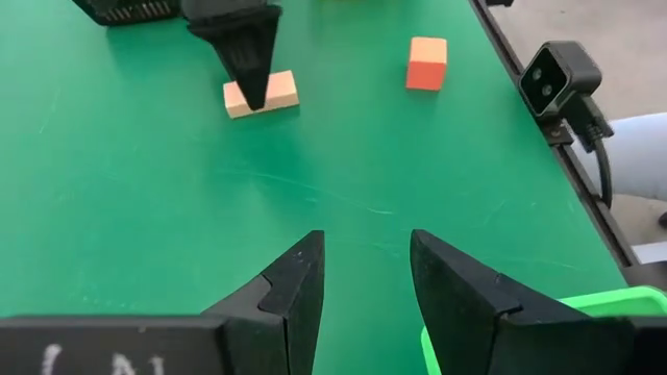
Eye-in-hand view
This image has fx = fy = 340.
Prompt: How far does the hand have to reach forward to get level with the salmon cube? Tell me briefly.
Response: About 19.3 centimeters.

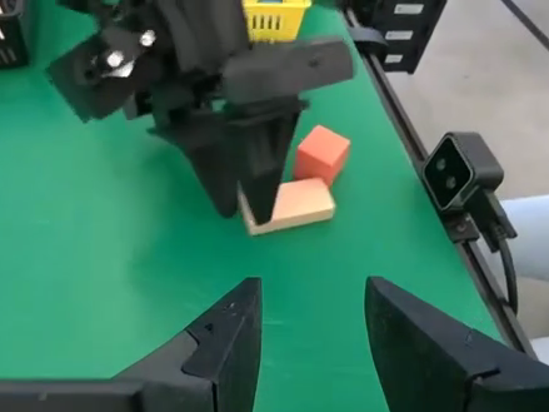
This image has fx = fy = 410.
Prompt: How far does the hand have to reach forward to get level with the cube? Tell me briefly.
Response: About 18.9 centimeters.

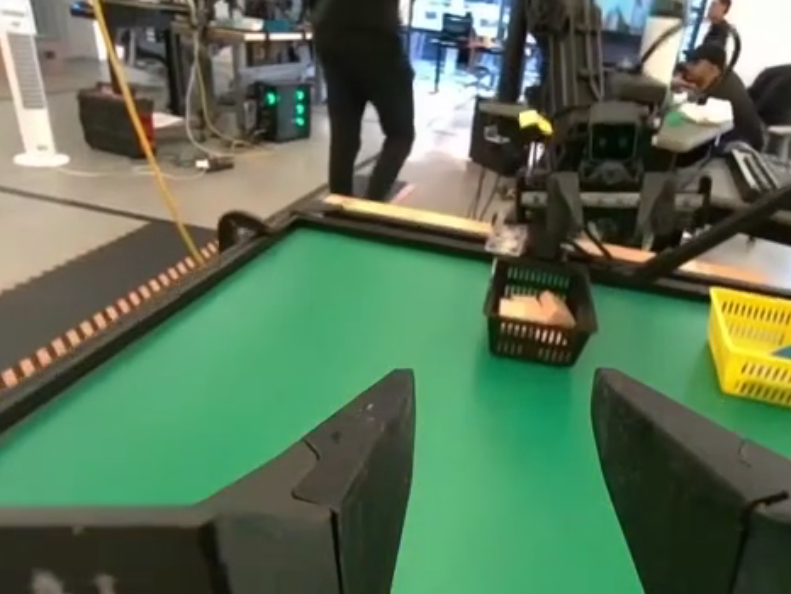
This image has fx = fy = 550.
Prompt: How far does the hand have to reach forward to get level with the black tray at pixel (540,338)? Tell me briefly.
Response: About 39.7 centimeters.

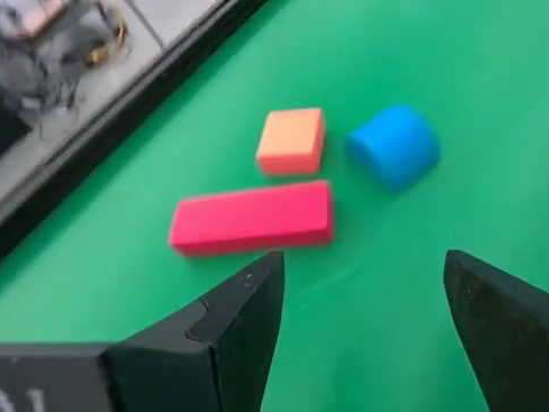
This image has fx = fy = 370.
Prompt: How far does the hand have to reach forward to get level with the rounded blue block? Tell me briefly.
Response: About 6.7 centimeters.

